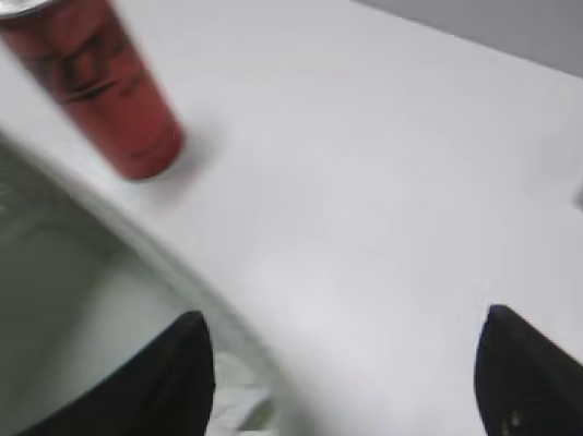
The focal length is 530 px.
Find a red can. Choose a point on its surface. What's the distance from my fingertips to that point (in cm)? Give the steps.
Where the fingertips would meet: pixel (346, 354), depth ≈ 12.1 cm
Red can: pixel (105, 87), depth ≈ 25.7 cm
Ahead = object depth − fingertip depth = 25.7 − 12.1 = 13.6 cm
Right of the fingertips ≈ -11.6 cm
Down from the fingertips ≈ -9.9 cm
Straight-line distance = √(ahead² + right² + down²) = √(13.6² + (-11.6)² + (-9.9)²) = 20.4 cm
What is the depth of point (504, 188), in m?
0.322
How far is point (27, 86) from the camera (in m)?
0.414
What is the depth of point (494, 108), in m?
0.345
